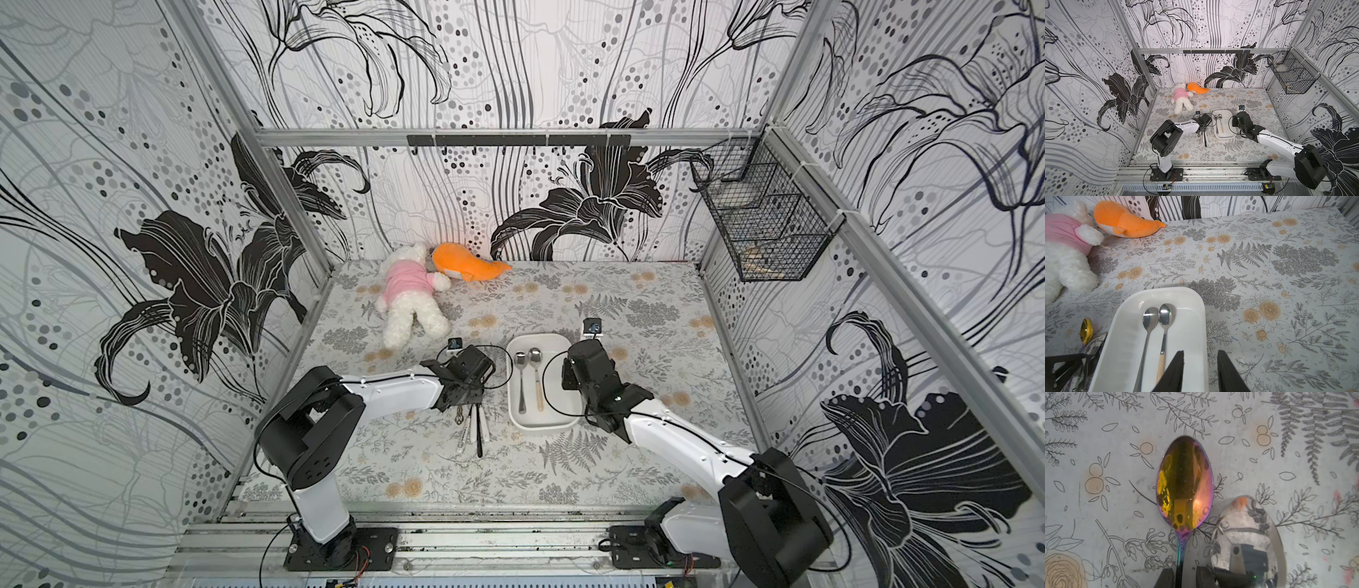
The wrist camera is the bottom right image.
> Give the 3D distance separating the spot at pixel [1070, 439] and the spot at pixel [1356, 441]. Answer in a sentence.
Going straight from the spot at pixel [1070, 439] to the spot at pixel [1356, 441] covers 0.190 m.
> Camera distance of the spot at pixel [1047, 466]? Answer in a sentence.
The depth of the spot at pixel [1047, 466] is 0.090 m.
> Tell me the distance from the viewpoint to the spot at pixel [1091, 514]. Answer in a sentence.
The depth of the spot at pixel [1091, 514] is 0.093 m.
> Checking: how far is the spot at pixel [1047, 466] from the spot at pixel [1091, 514]? Answer in a sentence.
The segment joining the spot at pixel [1047, 466] and the spot at pixel [1091, 514] has a length of 0.044 m.
> How far off is the spot at pixel [1095, 577] from the spot at pixel [1092, 455]? Answer in a sentence.
The real-world distance between the spot at pixel [1092, 455] and the spot at pixel [1095, 577] is approximately 0.076 m.
> Please verify whether the lens is less than 0.2 m from the spot at pixel [1356, 441].
yes
> depth of the spot at pixel [1095, 577]
Answer in a sentence.
The range from the camera to the spot at pixel [1095, 577] is 0.092 m.
